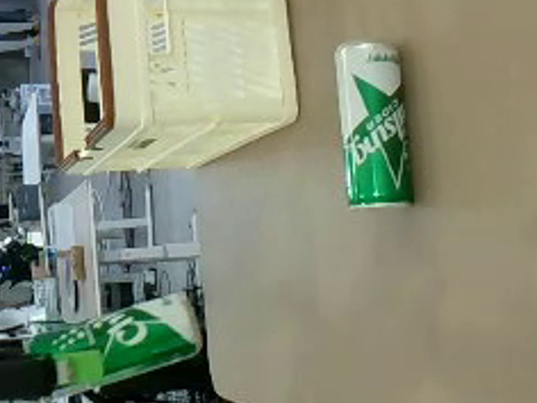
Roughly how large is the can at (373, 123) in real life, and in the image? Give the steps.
True span ~ 12.9 cm
Edge pixels: (366, 42), (381, 205)
Span in pixels = sqrt((381 - 366)**2 + (205 - 42)**2) = 164 px
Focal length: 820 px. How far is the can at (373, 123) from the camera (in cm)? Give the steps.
Depth = focal length * true span / span in pixels = 820 * 12.9 / 164 = 64.5 cm
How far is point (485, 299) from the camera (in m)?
0.556
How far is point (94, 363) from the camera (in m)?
0.594
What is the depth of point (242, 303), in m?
1.042
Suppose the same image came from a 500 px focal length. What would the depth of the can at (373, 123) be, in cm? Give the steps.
Depth = focal length * true span / span in pixels = 500 * 12.9 / 164 = 39.3 cm
